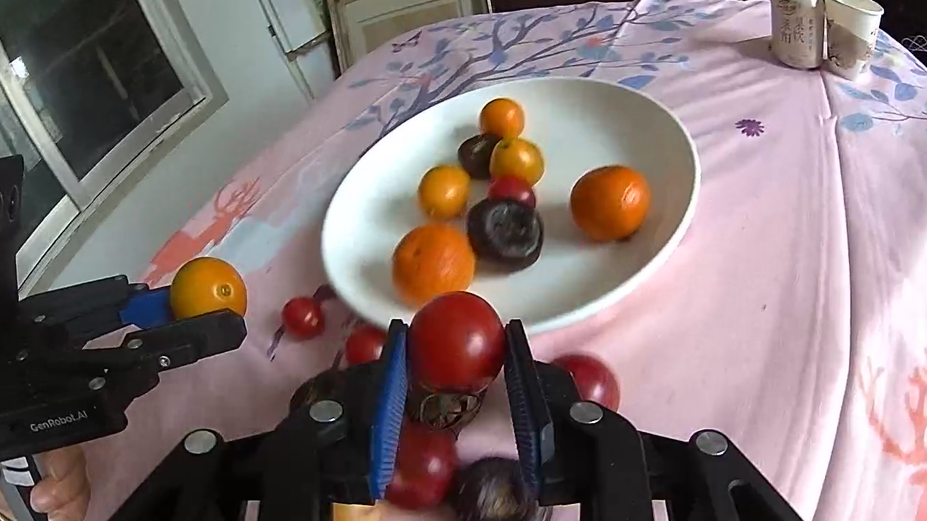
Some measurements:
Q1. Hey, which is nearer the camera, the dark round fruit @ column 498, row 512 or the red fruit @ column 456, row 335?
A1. red fruit

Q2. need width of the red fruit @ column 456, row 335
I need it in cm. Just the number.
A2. 3

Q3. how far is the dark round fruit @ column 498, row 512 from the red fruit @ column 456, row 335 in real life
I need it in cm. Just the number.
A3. 9

